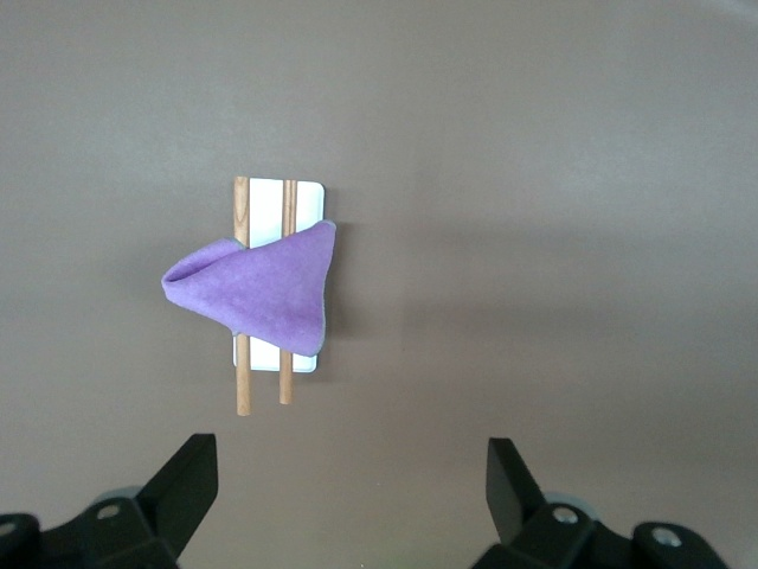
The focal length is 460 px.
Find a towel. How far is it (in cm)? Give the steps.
Position in the image: (262, 291)
Opposite edges: (166, 272), (324, 289)
Span in the image = sqrt((324 - 166)^2 + (289 - 272)^2) = 159 px
Real span ≈ 15.8 cm
Distance = focal length * real span / span in the image = 460 * 15.8 / 159 = 45.7 cm
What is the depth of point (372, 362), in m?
0.60
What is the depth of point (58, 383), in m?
0.59
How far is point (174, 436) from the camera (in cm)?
61.0
